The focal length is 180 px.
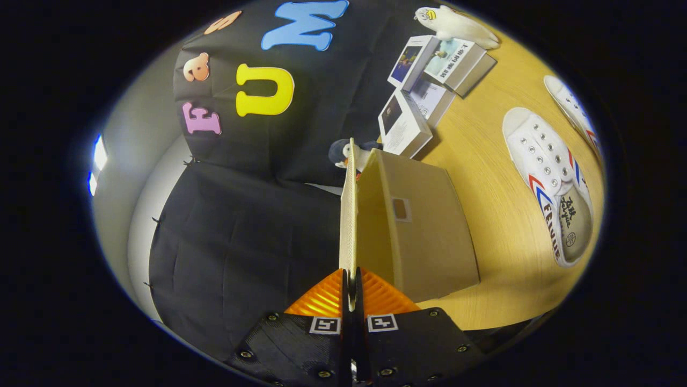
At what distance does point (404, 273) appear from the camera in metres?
0.170

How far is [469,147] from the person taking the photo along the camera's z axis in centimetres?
26.7

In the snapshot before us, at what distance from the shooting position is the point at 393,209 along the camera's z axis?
21.6 centimetres

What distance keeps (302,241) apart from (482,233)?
91.0 cm

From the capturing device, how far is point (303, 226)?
1019 millimetres

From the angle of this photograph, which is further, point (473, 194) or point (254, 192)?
point (254, 192)

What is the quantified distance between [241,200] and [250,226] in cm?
20.6

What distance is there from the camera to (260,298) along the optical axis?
27.33 inches

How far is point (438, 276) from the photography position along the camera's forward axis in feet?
0.593

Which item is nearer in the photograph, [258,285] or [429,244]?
[429,244]

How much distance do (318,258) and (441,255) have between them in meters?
0.850

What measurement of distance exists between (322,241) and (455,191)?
85.1 cm

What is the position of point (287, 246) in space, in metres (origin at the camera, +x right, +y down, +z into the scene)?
(-0.345, 0.297, 0.918)

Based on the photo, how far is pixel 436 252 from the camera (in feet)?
0.656

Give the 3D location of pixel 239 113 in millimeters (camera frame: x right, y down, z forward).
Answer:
(-575, -520, 682)

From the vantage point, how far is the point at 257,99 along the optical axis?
0.622 metres

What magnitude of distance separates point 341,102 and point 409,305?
2.704 ft

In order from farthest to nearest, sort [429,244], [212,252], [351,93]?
[212,252] → [351,93] → [429,244]

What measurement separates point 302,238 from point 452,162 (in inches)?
34.95

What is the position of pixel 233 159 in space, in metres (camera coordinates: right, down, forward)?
(-0.798, -0.321, 1.004)

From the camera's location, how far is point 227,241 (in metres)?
0.794

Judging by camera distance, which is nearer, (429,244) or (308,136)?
(429,244)

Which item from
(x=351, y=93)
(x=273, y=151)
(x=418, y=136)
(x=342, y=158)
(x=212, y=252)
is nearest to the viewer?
(x=418, y=136)
